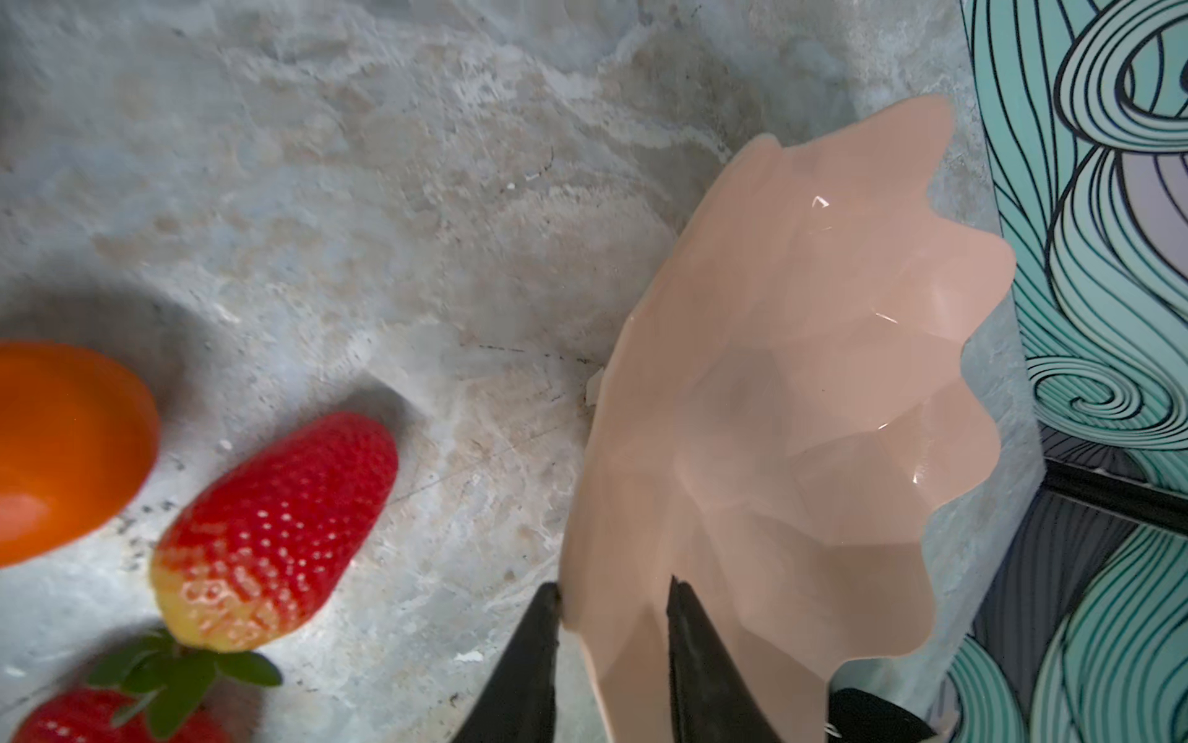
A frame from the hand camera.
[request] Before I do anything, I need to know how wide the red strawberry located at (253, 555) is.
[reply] About 0.039 meters.
